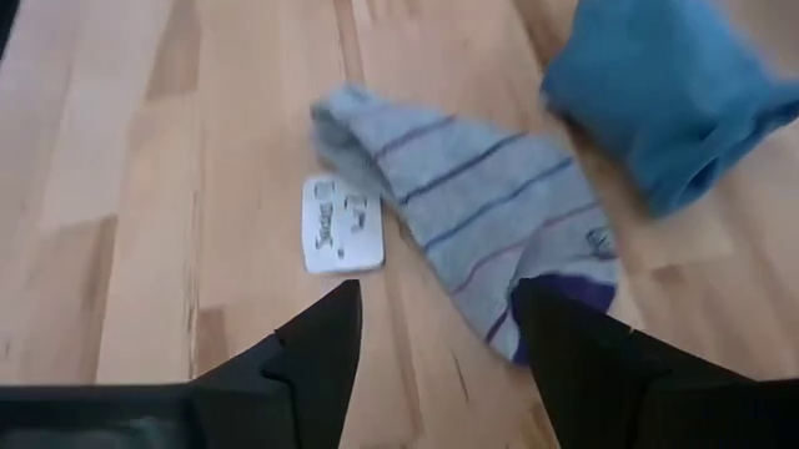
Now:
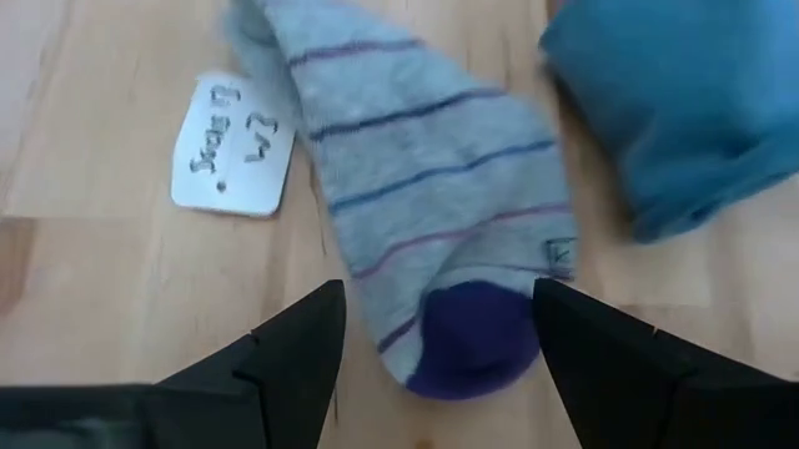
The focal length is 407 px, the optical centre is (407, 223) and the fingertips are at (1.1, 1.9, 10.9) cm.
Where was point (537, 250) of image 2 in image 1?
[583, 241]
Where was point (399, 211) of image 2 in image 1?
[473, 239]
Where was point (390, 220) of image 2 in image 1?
[468, 246]
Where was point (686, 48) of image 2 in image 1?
[646, 71]
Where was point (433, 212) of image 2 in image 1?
[498, 233]
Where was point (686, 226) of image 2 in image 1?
[691, 196]
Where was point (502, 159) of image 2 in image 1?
[537, 182]
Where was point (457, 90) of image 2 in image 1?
[492, 142]
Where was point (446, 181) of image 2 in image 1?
[501, 209]
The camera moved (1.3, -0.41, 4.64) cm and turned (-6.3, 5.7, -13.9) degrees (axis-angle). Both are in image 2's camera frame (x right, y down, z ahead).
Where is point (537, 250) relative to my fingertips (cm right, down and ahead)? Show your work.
Match in image 1: (583, 241)
Lens distortion: small
With the camera's turn undone = (583, 241) rotated by (6.3, -5.7, 13.9) degrees = (533, 232)
Parallax in y = 232 - 250 = -18 px
Pixels from centre = 232 - 223 = 9 px
Depth = (focal length × move down - pixels from centre × move ahead) / parallax = (407 × (-0.41) - 9 × 4.64) / (-18) = (-166.87 - 41.76) / (-18) = -208.63 / (-18) = 11.6 cm
Right of the camera = (x - centre x) × depth / focal length = (537 - 407) × 11.6 / 407 = 3.7 cm
Down from the camera = (y - centre y) × depth / focal length = (250 - 223) × 11.6 / 407 = 0.8 cm
Offset = (right, down, depth) - fingertips = (3.7, 0.8, 11.6) - (1.1, 1.9, 10.9) = (2.6, -1.1, 0.7) cm
Would closing now pinch that exact spot? maybe
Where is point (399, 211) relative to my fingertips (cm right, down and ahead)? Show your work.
Match in image 1: (473, 239)
Lens distortion: small
With the camera's turn undone = (473, 239) rotated by (6.3, -5.7, 13.9) degrees = (432, 205)
Parallax in x = 432 - 399 = 33 px
Pixels from centre = 432 - 407 = 25 px
Depth = (focal length × move right - pixels from centre × move ahead) / parallax = (407 × 1.3 - 25 × 4.64) / 33 = (529.1 - 116) / 33 = 413.1 / 33 = 12.5 cm
Right of the camera = (x - centre x) × depth / focal length = (399 - 407) × 12.5 / 407 = -0.2 cm
Down from the camera = (y - centre y) × depth / focal length = (211 - 223) × 12.5 / 407 = -0.4 cm
Offset = (right, down, depth) - fingertips = (-0.2, -0.4, 12.5) - (1.1, 1.9, 10.9) = (-1.3, -2.3, 1.6) cm
Would closing now pinch that exact spot? no
